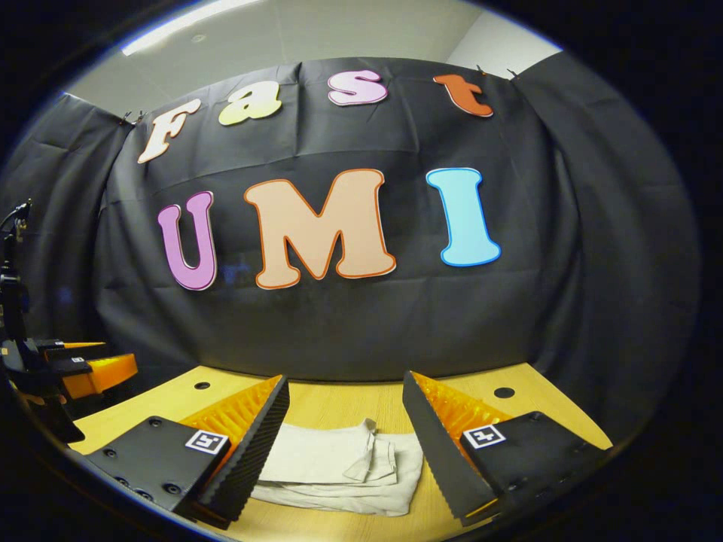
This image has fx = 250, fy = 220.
### What's the camera depth reading for the point at (321, 360) in m?
0.625 m.

### what's the real distance the wooden table located at (342, 403) to the point at (321, 360)
I need it in m.
0.158 m.

### Is the point at (193, 342) nearer the camera than the wooden table located at (342, 403), or is it the reverse?
The wooden table located at (342, 403).

### What's the z-distance of the point at (414, 120) from the camera in m?
0.513 m.

